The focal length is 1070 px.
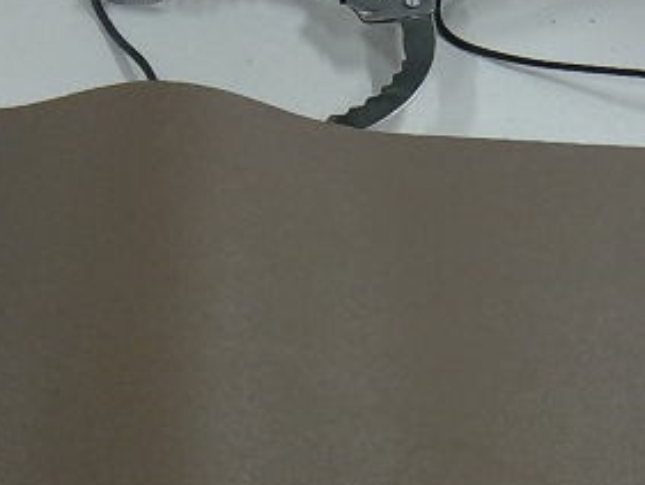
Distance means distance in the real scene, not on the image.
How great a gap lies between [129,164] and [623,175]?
126 millimetres

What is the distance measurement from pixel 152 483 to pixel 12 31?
0.312 m

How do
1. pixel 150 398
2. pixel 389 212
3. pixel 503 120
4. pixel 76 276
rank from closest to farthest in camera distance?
pixel 150 398 → pixel 76 276 → pixel 389 212 → pixel 503 120

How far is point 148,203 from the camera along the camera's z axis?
0.251 m

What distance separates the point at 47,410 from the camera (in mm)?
211

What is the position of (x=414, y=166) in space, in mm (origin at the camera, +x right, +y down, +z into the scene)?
(23, -19, 273)

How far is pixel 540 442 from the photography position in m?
0.217

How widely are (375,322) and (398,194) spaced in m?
0.043

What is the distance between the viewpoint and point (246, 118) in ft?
0.892

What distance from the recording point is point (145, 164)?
0.848ft

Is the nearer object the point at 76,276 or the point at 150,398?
the point at 150,398

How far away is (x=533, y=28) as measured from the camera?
0.512 metres

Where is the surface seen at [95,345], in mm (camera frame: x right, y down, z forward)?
(-47, 21, 223)

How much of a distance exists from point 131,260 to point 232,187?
0.032 m

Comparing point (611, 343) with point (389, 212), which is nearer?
point (611, 343)

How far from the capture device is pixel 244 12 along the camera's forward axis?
0.494 m

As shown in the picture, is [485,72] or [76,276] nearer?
[76,276]

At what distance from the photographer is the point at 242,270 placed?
9.52 inches

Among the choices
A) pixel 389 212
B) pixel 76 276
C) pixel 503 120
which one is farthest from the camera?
pixel 503 120

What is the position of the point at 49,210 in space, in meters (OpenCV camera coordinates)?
(-0.062, -0.007, 0.248)

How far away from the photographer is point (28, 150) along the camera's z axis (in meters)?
0.261

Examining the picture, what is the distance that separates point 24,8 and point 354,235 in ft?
0.918

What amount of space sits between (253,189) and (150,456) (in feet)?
0.252
